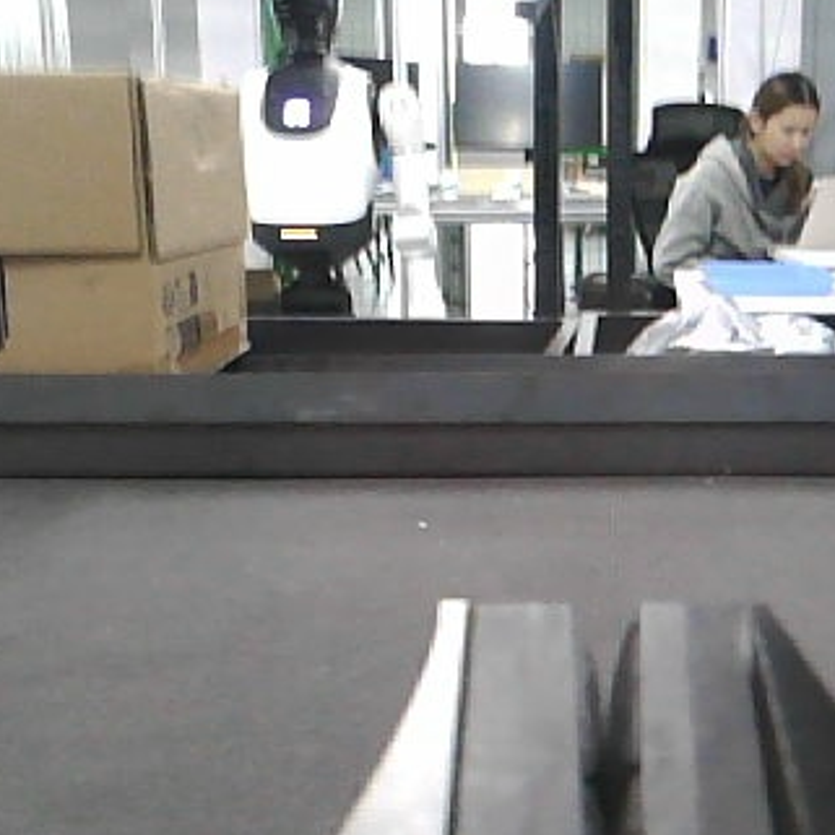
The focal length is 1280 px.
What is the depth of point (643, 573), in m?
0.734
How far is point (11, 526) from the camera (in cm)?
82.7
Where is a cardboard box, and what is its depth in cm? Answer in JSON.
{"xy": [89, 196], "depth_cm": 93.8}
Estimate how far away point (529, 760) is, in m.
0.092
